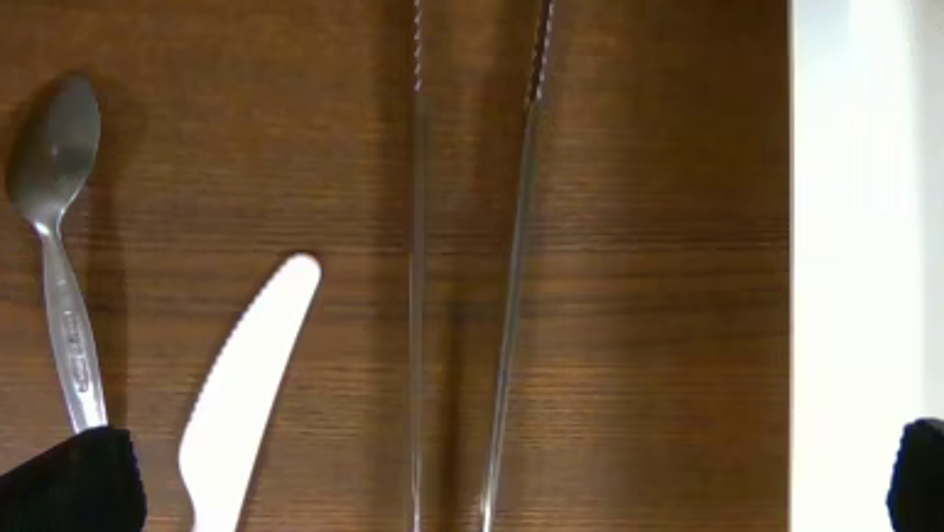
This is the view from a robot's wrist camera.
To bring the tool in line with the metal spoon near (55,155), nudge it left.
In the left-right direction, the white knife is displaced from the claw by 87 mm left.
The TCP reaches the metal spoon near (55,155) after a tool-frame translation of 137 mm left, 23 mm down and 143 mm forward.
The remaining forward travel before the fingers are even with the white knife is 112 mm.
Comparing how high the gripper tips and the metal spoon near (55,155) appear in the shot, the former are lower.
